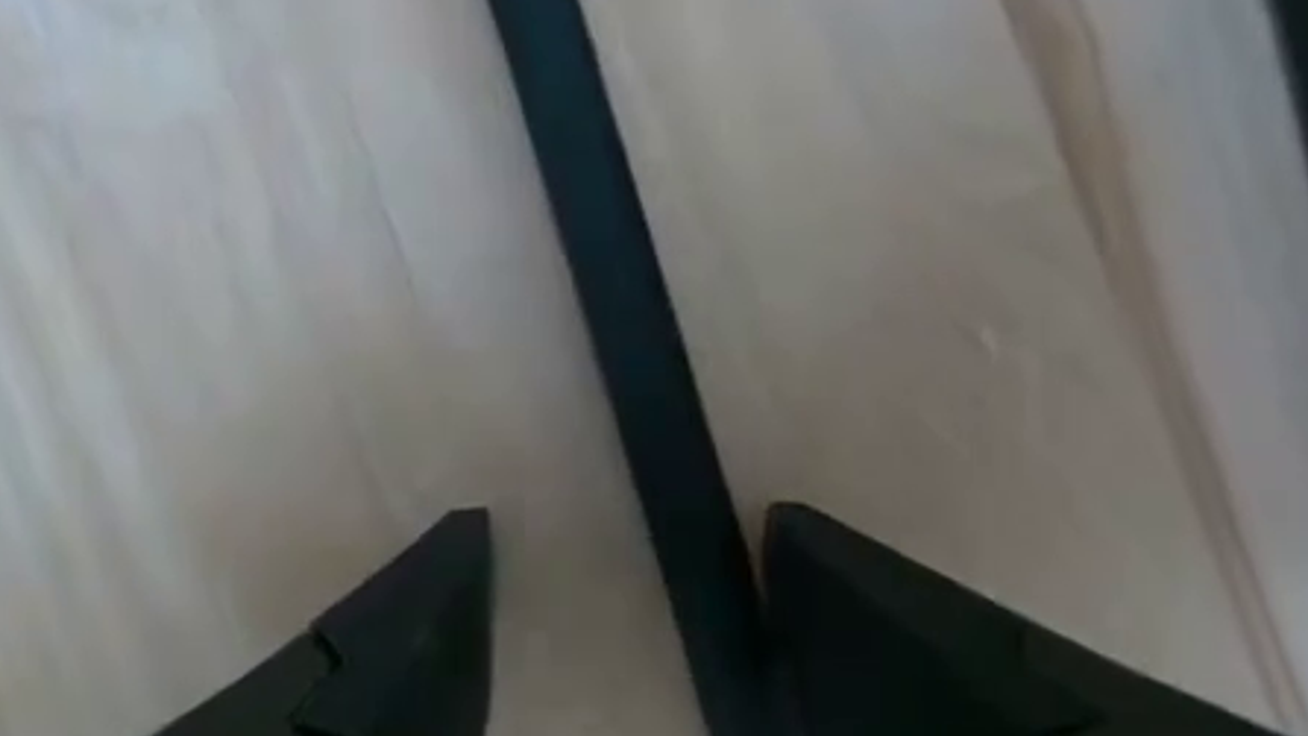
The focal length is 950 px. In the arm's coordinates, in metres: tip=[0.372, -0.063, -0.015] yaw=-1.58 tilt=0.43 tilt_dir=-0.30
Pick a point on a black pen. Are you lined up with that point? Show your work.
Black pen: at (611, 329)
Where the gripper would land: (620, 535)
Error right in the picture ~ -0.004 m
Error up in the picture ~ 0.022 m
Picture right, in the arm's axes = (cos(yaw), sin(yaw)) = (cos(-1.58), sin(-1.58)) = (-0.009, -1.000)
Picture up, in the arm's axes = (-sin(yaw), cos(yaw)) = (1.000, -0.009)
Move = error right * picture right + error up * picture up = -0.004 * (-0.009, -1.000) + 0.022 * (1.000, -0.009) = (0.022, 0.004) m
New position = tip + move = (0.372, -0.063) + (0.022, 0.004) = (0.394, -0.059) m
Distance to move = sqrt(0.022**2 + 0.004**2) = 0.022 m
Lined up (within 0.02 m)? 0.022 >= 0.02, so no
